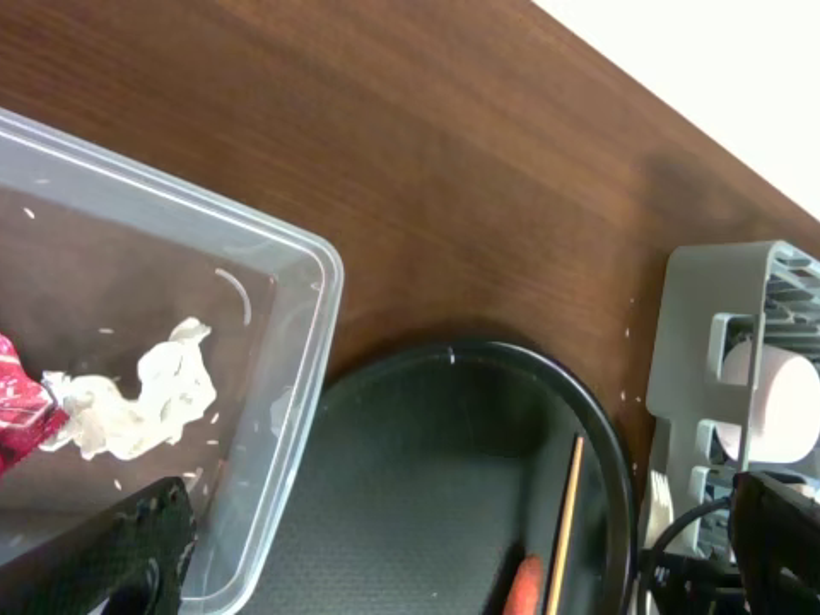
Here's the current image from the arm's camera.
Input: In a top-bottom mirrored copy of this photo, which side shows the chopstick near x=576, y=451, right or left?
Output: Right.
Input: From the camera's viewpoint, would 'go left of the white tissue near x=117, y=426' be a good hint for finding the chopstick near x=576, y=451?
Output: No.
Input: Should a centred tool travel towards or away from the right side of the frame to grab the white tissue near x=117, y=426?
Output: Away from.
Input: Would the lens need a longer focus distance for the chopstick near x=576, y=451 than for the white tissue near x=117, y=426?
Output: Yes.
